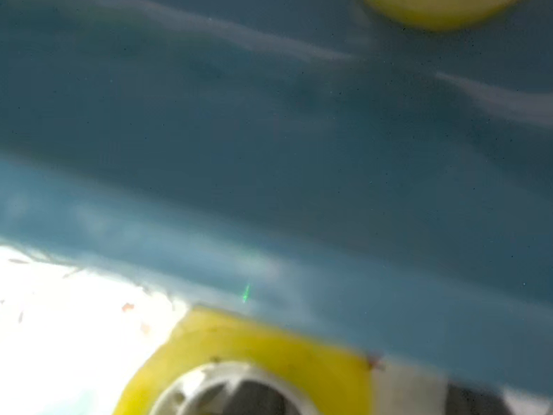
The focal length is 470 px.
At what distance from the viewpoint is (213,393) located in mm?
94

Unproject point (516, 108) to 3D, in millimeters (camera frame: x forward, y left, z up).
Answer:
(81, -45, 17)

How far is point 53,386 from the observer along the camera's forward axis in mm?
122

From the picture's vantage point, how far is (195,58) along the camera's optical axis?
3.52 inches

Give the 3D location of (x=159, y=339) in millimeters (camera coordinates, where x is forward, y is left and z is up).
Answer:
(114, 23, -25)

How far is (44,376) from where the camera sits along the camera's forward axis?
0.400 ft

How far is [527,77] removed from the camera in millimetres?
80

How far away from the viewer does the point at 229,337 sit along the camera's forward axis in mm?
89

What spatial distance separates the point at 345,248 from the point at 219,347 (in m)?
0.06

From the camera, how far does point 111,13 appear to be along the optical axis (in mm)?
96

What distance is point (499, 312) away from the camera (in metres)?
0.03

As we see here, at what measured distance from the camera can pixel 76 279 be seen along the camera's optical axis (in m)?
0.12

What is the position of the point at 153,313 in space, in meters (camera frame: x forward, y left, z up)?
(0.112, 0.025, -0.020)

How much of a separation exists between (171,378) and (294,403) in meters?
0.02
